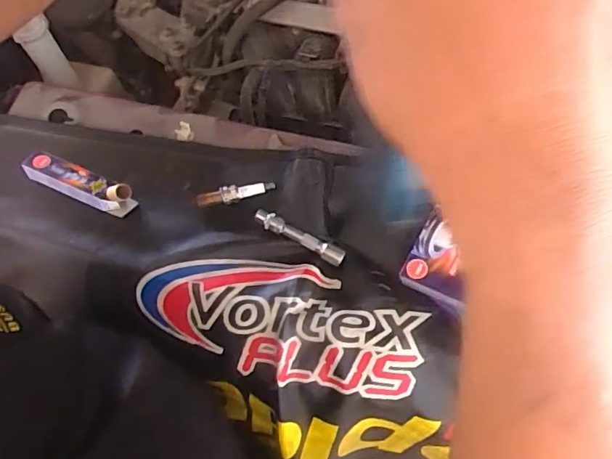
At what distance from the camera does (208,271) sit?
478mm

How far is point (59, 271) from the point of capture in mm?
508

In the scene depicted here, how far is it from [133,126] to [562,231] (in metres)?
0.505

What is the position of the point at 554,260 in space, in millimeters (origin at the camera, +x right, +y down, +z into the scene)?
(62, 8, 130)

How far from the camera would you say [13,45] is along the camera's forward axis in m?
0.627

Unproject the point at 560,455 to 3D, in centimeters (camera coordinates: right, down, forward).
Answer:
(7.6, 6.7, 15.5)

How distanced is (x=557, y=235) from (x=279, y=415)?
423 mm

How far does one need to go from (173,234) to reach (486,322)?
1.303ft

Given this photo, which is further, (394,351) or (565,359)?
(394,351)

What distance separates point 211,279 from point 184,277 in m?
0.026

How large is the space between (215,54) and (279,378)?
0.457 meters

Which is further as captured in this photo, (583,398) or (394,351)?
(394,351)

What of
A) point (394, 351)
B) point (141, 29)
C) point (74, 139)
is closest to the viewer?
point (394, 351)

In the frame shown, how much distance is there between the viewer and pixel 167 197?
519mm

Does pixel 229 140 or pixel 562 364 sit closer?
pixel 562 364

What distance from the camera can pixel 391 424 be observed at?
0.496m

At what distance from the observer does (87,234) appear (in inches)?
20.16

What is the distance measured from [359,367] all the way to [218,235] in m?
0.178

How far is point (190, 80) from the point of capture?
0.675m

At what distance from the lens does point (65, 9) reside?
0.694 metres

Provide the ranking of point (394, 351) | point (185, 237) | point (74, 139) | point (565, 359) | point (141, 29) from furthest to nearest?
point (141, 29) > point (74, 139) > point (185, 237) > point (394, 351) > point (565, 359)

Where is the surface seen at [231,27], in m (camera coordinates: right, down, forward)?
(-0.098, -0.265, 0.681)

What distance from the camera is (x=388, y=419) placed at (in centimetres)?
48.2
